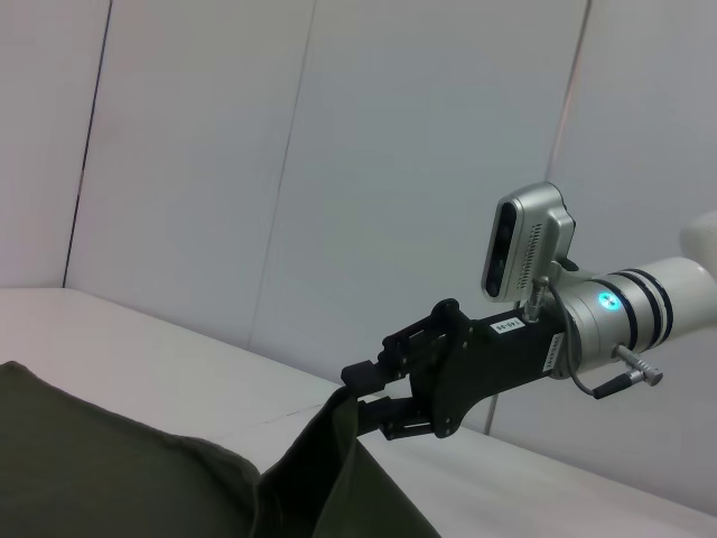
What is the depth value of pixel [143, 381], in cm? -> Roughly 76.9 centimeters.
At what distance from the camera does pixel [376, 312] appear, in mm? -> Roughly 913 millimeters from the viewpoint.
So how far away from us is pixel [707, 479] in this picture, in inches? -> Depth: 29.0 inches.
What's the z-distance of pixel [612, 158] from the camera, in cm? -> Roughly 77.9 centimeters from the viewpoint.
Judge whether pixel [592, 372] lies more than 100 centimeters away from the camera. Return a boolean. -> False
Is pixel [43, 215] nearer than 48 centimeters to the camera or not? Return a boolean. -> False
